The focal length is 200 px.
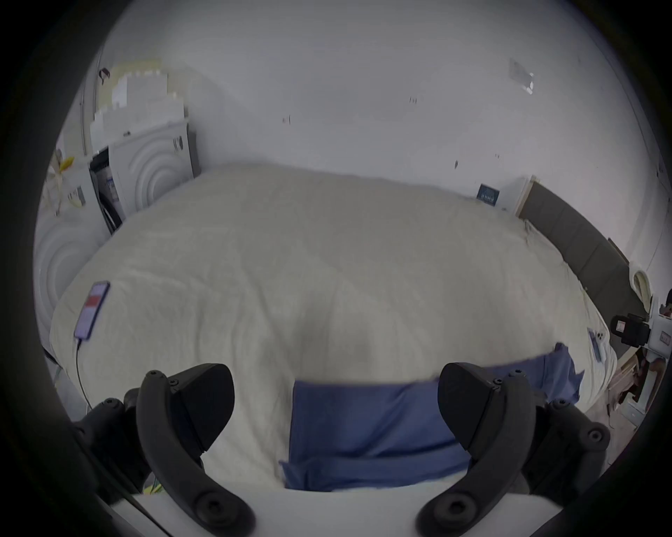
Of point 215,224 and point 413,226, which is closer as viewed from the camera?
point 215,224

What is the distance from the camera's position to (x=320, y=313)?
325mm

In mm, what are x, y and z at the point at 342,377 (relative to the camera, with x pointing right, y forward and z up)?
(9, 252, -153)

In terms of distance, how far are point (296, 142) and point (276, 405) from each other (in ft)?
3.766

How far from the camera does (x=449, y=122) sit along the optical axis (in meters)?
0.769

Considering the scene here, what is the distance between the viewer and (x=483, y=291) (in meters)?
0.405

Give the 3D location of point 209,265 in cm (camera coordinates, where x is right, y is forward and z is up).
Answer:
(-27.2, 36.8, 0.8)

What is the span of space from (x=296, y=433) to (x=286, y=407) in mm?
38

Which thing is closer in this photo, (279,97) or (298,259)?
(298,259)

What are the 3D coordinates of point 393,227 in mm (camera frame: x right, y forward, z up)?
(167, 560, 123)

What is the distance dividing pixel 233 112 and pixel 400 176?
1044mm

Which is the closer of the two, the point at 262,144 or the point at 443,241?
the point at 443,241

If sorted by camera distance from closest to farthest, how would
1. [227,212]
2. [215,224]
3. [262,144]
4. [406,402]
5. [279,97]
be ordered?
[406,402] → [215,224] → [227,212] → [279,97] → [262,144]

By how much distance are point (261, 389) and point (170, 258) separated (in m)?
0.377

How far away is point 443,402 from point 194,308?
1.233 ft

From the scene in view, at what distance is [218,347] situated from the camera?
25.3cm

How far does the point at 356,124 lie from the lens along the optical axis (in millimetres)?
855

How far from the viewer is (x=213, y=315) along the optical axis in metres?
0.289

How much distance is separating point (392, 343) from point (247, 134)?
48.85 inches

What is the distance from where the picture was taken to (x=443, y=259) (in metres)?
0.472

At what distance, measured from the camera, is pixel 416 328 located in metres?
0.322

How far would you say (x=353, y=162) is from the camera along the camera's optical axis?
0.999m

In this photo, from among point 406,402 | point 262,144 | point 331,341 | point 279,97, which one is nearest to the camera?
point 406,402
